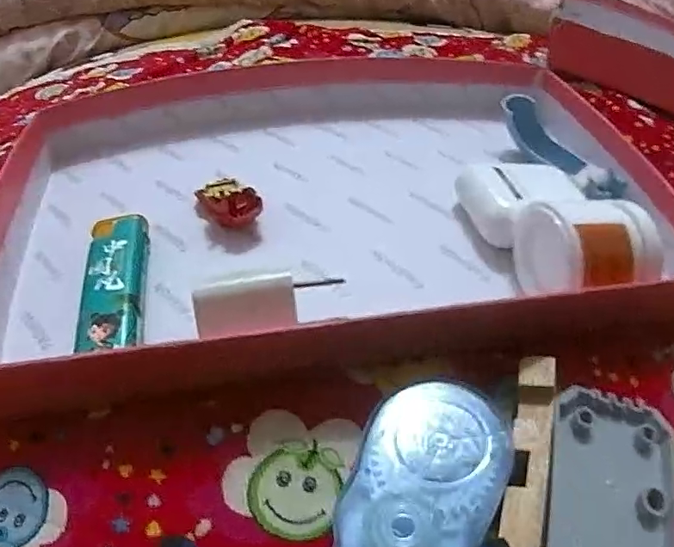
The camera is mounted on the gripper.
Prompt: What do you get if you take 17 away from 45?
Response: Taking 17 away from 45 gives 28.

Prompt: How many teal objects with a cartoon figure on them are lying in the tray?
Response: One

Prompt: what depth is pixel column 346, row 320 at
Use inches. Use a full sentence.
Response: The camera is separated from pixel column 346, row 320 by 5.4 inches.

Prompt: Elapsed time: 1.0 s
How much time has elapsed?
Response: The elapsed time is 1.0 s.

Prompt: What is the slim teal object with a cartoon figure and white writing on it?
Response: A lighter

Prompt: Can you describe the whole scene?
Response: A shallow box with pinkish-red sides and a white patterned inside holds several small items, mostly white, red, blue and teal. It rests on a bright red cloth printed with flowers and smiling faces. Part of a gripper, with translucent blue, wooden and grey pieces, shows along the bottom edge.

